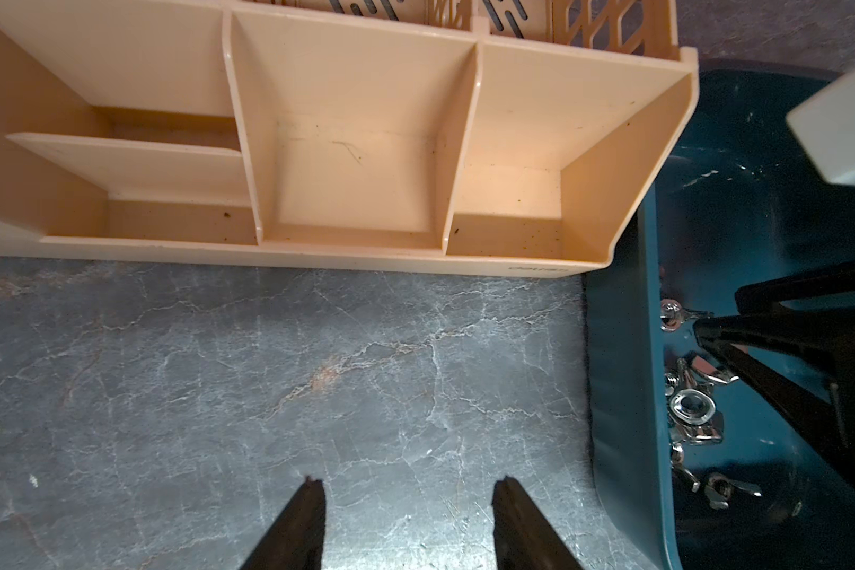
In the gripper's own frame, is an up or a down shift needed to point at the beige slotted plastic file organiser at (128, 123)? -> It's up in the gripper's frame.
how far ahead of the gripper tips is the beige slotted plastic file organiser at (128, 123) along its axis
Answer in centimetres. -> Something like 12.8 centimetres.
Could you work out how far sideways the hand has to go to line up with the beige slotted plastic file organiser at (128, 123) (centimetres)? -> That's 13.6 centimetres left.
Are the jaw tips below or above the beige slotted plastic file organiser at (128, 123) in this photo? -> The jaw tips appear below the beige slotted plastic file organiser at (128, 123) in the photo.
